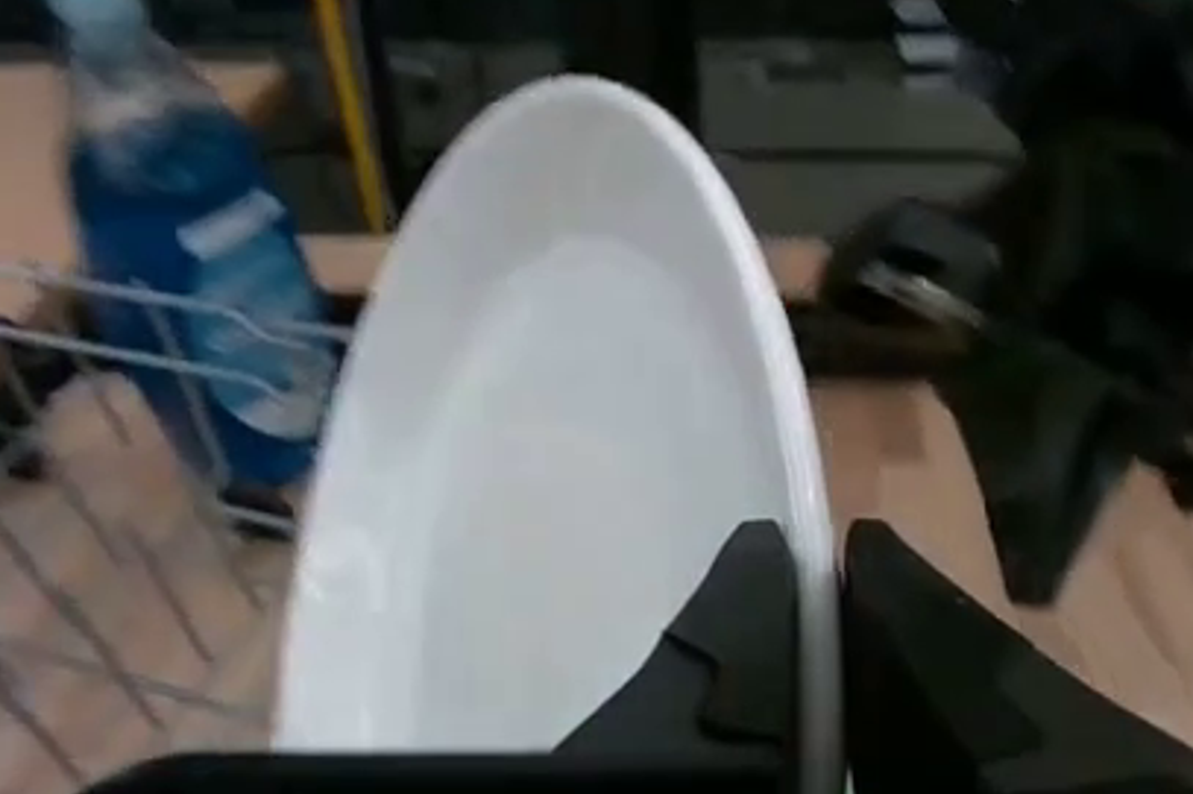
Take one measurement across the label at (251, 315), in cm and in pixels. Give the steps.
Physical size ~ 12.6 cm
Edges: (225, 205), (280, 436)
Size in the image = sqrt((280 - 225)**2 + (436 - 205)**2) = 237 px
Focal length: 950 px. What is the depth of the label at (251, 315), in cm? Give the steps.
Depth = focal length * physical size / size in the image = 950 * 12.6 / 237 = 50.5 cm
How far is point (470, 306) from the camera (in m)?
0.188
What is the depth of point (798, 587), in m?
0.088
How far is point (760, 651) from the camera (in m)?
0.073
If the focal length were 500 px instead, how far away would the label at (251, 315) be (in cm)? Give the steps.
Depth = focal length * physical size / size in the image = 500 * 12.6 / 237 = 26.6 cm
